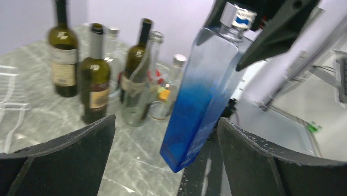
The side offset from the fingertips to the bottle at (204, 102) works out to 49 mm right.
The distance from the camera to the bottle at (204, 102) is 239 mm.
